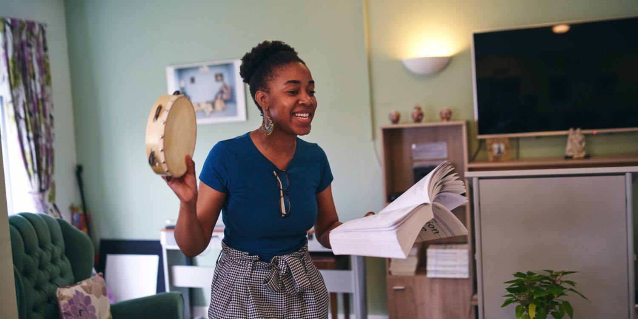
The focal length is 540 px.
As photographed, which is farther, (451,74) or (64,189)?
(64,189)

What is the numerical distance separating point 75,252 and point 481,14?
2792 millimetres

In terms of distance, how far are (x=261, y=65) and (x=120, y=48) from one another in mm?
3163

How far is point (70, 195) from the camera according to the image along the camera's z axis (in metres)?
4.34

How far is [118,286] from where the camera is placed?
425 centimetres

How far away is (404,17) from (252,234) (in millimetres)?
2626

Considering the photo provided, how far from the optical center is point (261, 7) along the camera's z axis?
393 centimetres

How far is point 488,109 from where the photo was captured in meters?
3.38

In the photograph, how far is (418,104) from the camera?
3598 millimetres

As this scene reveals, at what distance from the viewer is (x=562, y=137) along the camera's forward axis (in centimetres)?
338

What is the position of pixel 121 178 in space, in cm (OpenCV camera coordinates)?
(-158, 15, 434)

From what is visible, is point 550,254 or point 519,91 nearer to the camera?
point 550,254

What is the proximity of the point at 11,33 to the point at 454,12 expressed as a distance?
118 inches

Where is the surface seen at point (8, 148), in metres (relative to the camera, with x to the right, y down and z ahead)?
(-2.17, -0.08, 3.80)

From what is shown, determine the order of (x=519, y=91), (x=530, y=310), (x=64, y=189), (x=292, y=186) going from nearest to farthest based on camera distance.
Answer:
1. (x=292, y=186)
2. (x=530, y=310)
3. (x=519, y=91)
4. (x=64, y=189)

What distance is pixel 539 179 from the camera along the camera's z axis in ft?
8.69

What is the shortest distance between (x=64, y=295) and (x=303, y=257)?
1.60 metres

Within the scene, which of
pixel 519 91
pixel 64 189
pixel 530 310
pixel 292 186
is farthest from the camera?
pixel 64 189

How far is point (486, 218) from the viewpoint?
2.72 meters

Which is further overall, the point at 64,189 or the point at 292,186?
the point at 64,189

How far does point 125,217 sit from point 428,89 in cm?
257

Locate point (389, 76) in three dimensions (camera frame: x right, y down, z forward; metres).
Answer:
(0.48, -0.57, 3.70)

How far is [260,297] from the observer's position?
138 cm
